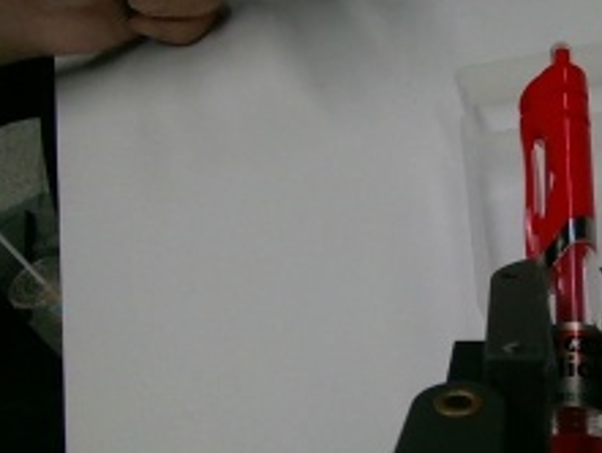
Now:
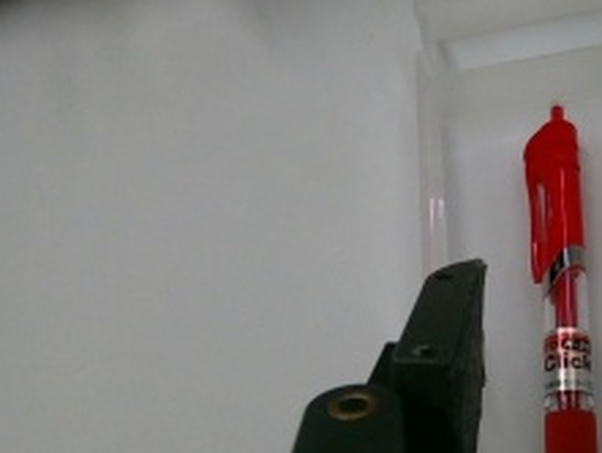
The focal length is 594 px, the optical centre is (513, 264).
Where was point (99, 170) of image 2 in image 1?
[187, 213]
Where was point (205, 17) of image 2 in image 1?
[271, 86]
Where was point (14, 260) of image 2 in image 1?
[119, 288]
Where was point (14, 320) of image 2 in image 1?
[123, 337]
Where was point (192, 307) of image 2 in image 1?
[276, 324]
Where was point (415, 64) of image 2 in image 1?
[454, 126]
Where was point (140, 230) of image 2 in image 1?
[226, 263]
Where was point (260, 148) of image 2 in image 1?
[326, 195]
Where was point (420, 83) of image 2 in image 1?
[460, 141]
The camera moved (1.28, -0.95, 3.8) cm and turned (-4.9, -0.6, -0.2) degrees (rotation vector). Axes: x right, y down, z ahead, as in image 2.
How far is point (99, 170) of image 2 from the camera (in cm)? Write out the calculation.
Match in image 1: (187, 213)
Lens distortion: small
Without the rotation = (187, 213) rotated by (4.9, 0.6, 0.2) degrees = (192, 161)
Disparity in x = 192 − 99 = 93 px
Pixels from centre = 192 − 513 = -321 px
Depth = (focal length × move right − pixels from centre × move ahead) / disparity = (594 × 1.28 − (-321) × 3.8) / 93 = (760.32 − (-1219.8)) / 93 = 1980.12 / 93 = 21.3 cm
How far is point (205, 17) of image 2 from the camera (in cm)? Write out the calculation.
Match in image 1: (271, 86)
Lens distortion: small
Without the rotation = (271, 86) rotated by (4.9, 0.6, 0.2) degrees = (272, 29)
Disparity in x = 272 − 205 = 67 px
Pixels from centre = 272 − 513 = -241 px
Depth = (focal length × move right − pixels from centre × move ahead) / disparity = (594 × 1.28 − (-241) × 3.8) / 67 = (760.32 − (-915.8)) / 67 = 1676.12 / 67 = 25.0 cm
